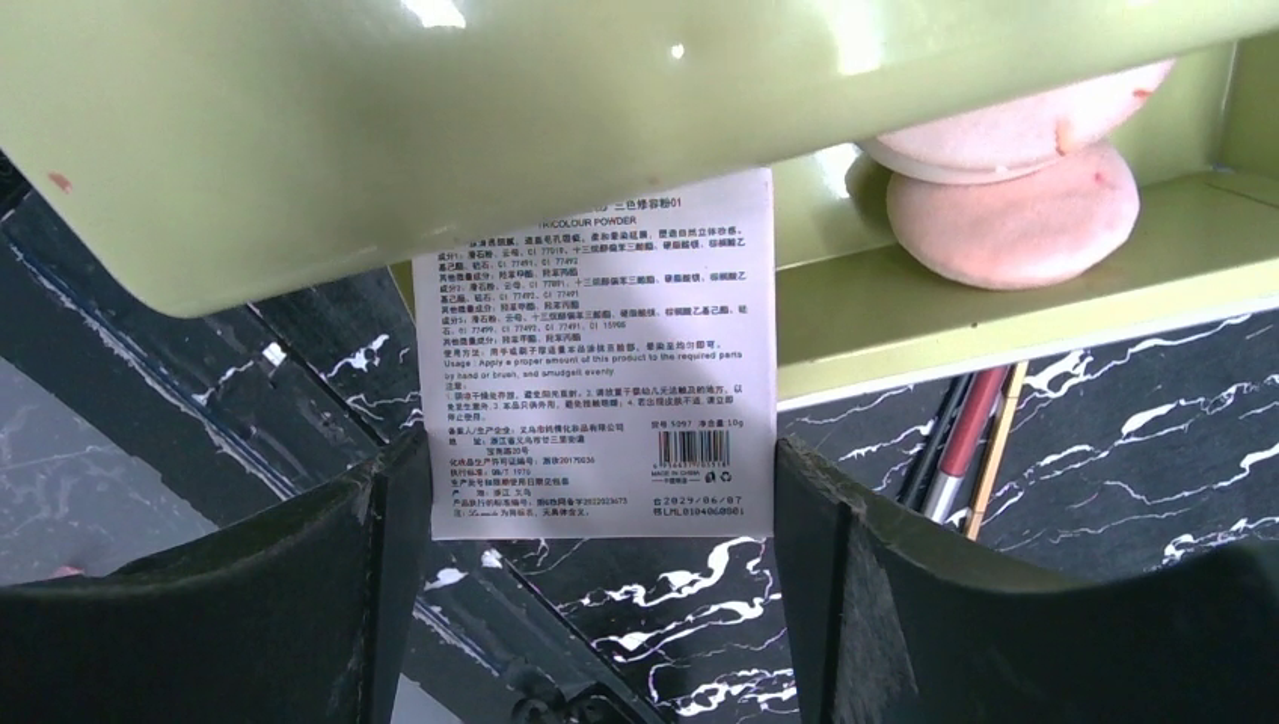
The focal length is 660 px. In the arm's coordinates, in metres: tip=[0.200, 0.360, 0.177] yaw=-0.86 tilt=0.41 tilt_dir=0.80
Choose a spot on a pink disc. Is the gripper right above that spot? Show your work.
Pink disc: at (1014, 234)
Where the gripper would land: (606, 446)
Gap right in the picture ≈ 0.101 m
Gap up in the picture ≈ 0.040 m
Picture right, in the arm's axes = (cos(yaw), sin(yaw)) = (cos(-0.86), sin(-0.86)) = (0.652, -0.758)
Picture up, in the arm's axes = (-sin(yaw), cos(yaw)) = (0.758, 0.652)
Move = gap right × picture right + gap up × picture up = 0.101 × (0.652, -0.758) + 0.040 × (0.758, 0.652) = (0.096, -0.050) m
Goal = tip + move = (0.200, 0.360) + (0.096, -0.050) = (0.296, 0.310) m
Distance to move = √(0.096² + (-0.050)²) = 0.108 m
Lined up (within 0.02 m)? 0.108 ≥ 0.02, so no
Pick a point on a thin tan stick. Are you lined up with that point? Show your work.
Thin tan stick: at (1009, 400)
Where the gripper would land: (606, 446)
Gap right in the picture ≈ 0.187 m
Gap up in the picture ≈ -0.076 m, ignoring height (the point only appears above the landing spot because of the viewpoint)
Picture right, in the arm's axes = (cos(yaw), sin(yaw)) = (cos(-0.86), sin(-0.86)) = (0.652, -0.758)
Picture up, in the arm's axes = (-sin(yaw), cos(yaw)) = (0.758, 0.652)
Move = gap right × picture right + gap up × picture up = 0.187 × (0.652, -0.758) + (-0.076) × (0.758, 0.652) = (0.064, -0.191) m
Goal = tip + move = (0.200, 0.360) + (0.064, -0.191) = (0.264, 0.169) m
Distance to move = √(0.064² + (-0.191)²) = 0.201 m
Lined up (within 0.02 m)? 0.201 ≥ 0.02, so no
